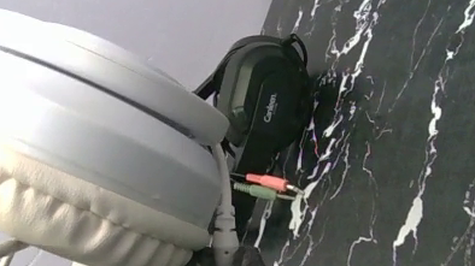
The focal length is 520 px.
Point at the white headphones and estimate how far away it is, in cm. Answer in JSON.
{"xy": [53, 139], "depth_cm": 10.7}
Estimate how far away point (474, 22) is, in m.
0.281
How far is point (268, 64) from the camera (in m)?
0.404
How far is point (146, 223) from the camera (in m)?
0.117
